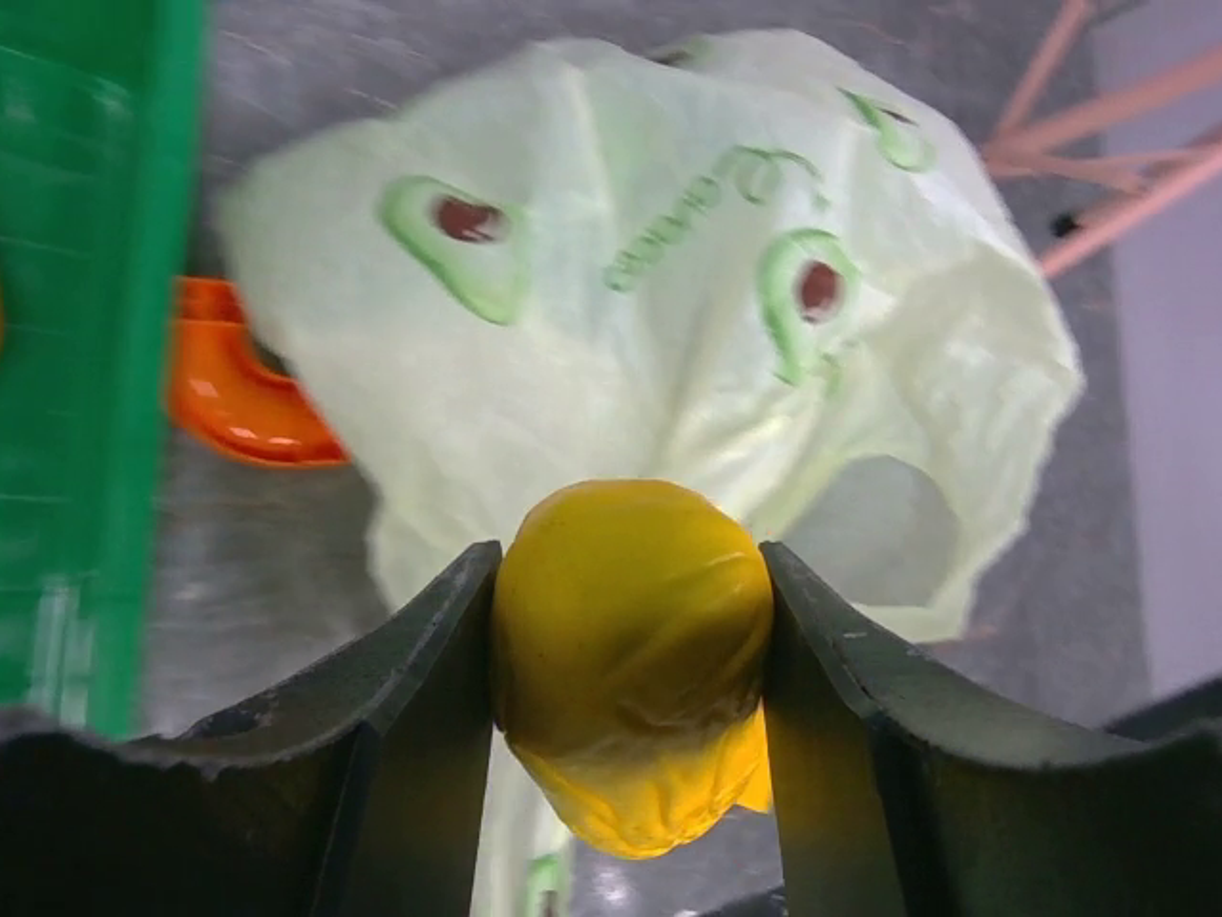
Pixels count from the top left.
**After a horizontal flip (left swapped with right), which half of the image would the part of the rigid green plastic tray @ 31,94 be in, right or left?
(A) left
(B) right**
(B)

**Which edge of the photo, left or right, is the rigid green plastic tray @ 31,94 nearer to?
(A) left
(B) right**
(A)

